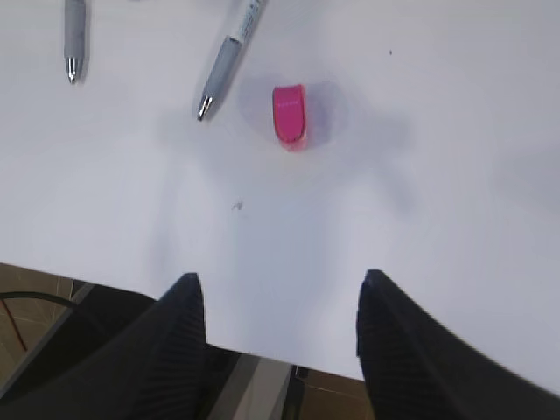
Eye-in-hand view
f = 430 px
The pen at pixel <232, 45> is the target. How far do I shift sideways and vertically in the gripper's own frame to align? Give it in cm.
The gripper should go 2.5 centimeters left and 4.5 centimeters up.
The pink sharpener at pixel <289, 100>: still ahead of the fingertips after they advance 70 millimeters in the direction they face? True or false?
true
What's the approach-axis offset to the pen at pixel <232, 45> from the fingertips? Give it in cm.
Something like 19.4 centimeters.
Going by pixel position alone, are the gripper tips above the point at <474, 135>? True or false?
False.
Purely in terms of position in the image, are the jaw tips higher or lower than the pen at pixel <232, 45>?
In the image, the jaw tips appear lower than the pen at pixel <232, 45>.
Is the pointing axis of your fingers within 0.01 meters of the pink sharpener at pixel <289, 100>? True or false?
false
